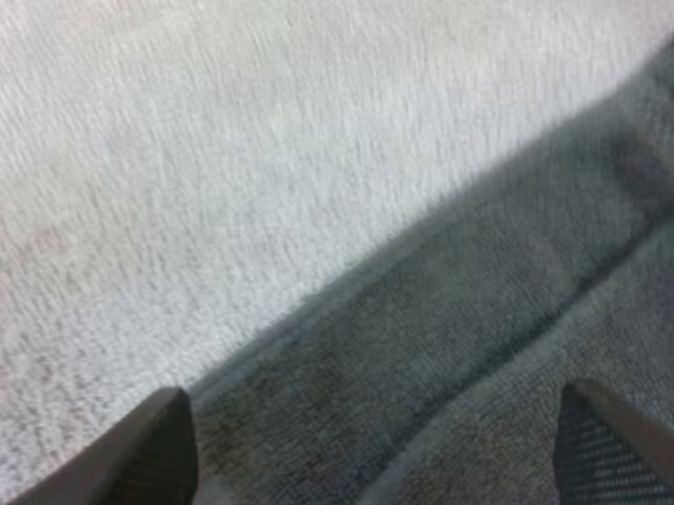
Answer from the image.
The spot at column 271, row 112 has a depth from the camera of 8.3 in.
The vector from the spot at column 3, row 214 to the spot at column 6, row 60 has a length of 1.9 in.
The distance between the lens and the spot at column 6, row 235 is 7.1 in.
In camera coordinates, the spot at column 3, row 214 has a depth of 7.1 in.
Measured point to point, the spot at column 6, row 235 and the spot at column 500, row 166 are 6.3 in apart.
